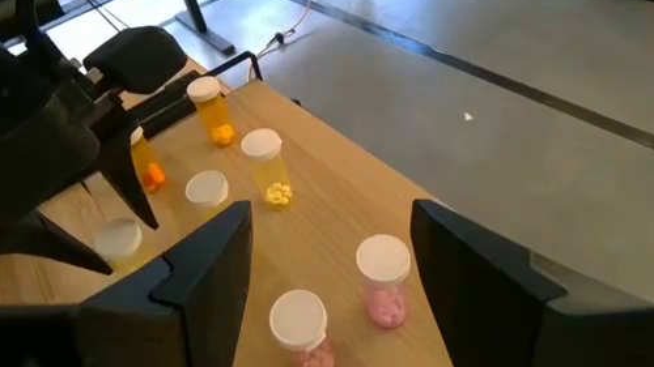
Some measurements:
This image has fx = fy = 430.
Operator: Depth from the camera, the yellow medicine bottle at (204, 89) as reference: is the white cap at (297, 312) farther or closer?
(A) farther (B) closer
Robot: B
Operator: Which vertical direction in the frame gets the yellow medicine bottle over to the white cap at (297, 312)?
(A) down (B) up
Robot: A
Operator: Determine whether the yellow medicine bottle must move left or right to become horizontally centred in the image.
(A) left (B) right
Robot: B
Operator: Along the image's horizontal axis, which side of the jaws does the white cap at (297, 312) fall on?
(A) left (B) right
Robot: A
